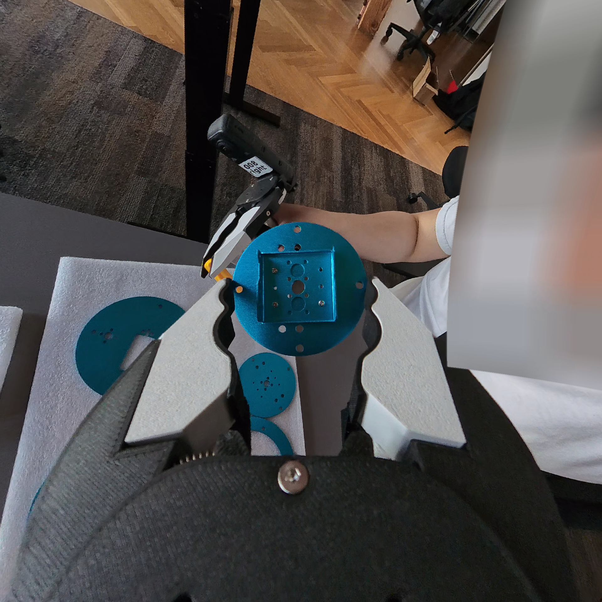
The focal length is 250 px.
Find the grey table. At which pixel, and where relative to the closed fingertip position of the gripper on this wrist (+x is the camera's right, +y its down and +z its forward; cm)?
(49, 228), offset (-30.3, -7.4, 15.2)

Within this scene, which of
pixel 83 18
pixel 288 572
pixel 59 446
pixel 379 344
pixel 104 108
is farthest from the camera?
pixel 83 18

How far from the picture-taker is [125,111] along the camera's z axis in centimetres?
121.5

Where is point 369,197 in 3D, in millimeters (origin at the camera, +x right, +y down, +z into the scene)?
(461, -695, 1698)

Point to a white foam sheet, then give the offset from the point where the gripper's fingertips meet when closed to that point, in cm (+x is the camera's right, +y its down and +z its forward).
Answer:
[97,280], offset (-24.2, -1.0, 14.9)

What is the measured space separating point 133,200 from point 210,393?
1.302 m

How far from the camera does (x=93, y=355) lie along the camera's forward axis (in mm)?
274

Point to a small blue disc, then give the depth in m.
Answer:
(267, 384), 0.328 m

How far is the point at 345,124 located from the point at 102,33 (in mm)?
1493

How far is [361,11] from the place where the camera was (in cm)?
252.4

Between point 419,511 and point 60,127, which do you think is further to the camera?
point 60,127

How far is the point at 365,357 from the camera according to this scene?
0.082 metres

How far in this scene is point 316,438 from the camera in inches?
13.09

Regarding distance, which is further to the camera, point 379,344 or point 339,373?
point 339,373

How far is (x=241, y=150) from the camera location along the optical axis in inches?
12.12

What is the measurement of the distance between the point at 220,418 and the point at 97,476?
27 millimetres

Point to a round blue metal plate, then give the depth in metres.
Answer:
[250, 312], 0.148 metres

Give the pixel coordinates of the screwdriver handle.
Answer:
(223,277)

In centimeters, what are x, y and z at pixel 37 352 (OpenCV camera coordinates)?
(-27.3, 5.3, 26.1)

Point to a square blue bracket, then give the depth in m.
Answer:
(297, 290), 0.149 m

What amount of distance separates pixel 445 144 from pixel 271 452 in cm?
305.4

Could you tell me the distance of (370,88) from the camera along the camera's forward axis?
2231 mm

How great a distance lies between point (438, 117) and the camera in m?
2.594
